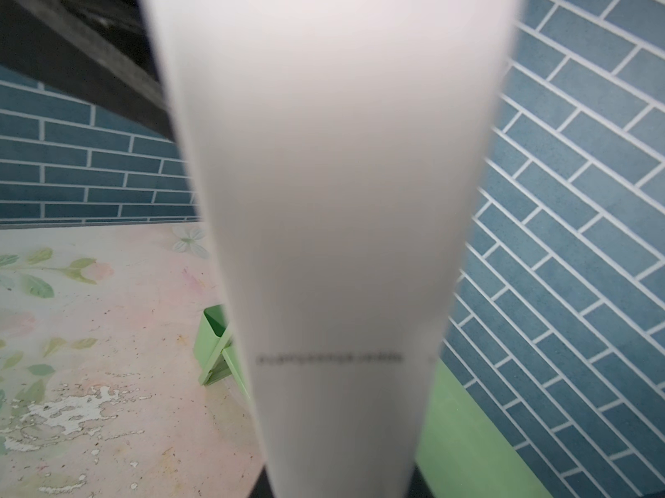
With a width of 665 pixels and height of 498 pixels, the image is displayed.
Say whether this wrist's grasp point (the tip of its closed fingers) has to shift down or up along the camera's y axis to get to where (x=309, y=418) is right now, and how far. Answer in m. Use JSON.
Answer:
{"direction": "up", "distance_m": 0.026}

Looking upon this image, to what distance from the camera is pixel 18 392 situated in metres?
0.35

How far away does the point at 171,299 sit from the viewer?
55.3 cm

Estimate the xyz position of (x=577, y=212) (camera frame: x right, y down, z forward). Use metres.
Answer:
(0.380, -0.053, 0.434)

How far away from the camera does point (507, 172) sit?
0.49 meters

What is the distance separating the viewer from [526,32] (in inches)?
17.93

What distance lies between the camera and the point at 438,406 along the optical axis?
1.115ft

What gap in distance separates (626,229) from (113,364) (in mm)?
787

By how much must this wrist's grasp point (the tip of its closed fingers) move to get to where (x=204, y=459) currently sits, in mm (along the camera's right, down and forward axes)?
(-189, 238, 313)

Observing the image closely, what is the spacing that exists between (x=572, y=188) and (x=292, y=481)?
553 millimetres

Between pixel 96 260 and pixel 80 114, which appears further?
pixel 96 260

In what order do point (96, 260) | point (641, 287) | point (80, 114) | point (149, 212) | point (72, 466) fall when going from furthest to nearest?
point (149, 212)
point (96, 260)
point (80, 114)
point (641, 287)
point (72, 466)

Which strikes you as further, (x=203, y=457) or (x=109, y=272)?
(x=109, y=272)

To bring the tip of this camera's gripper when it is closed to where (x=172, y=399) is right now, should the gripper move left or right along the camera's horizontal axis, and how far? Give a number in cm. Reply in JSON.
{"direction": "left", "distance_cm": 25.2}

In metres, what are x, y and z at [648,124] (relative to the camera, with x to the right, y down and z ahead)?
(0.426, -0.158, 0.381)

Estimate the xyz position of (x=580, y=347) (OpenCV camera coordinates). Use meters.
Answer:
(0.403, 0.150, 0.445)

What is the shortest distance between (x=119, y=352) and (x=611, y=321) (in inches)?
30.21

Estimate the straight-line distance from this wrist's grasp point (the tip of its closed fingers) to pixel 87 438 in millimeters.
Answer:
450

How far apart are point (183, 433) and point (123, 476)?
3.08 inches

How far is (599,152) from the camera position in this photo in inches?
16.26

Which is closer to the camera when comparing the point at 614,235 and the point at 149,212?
the point at 614,235

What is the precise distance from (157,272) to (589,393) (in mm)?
809

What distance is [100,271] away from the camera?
1.703 ft

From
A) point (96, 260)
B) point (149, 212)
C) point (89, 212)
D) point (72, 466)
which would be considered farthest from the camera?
point (149, 212)

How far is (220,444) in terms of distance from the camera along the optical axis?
0.43 meters

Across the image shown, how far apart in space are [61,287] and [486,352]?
75.9 centimetres

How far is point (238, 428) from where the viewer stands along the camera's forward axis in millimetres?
456
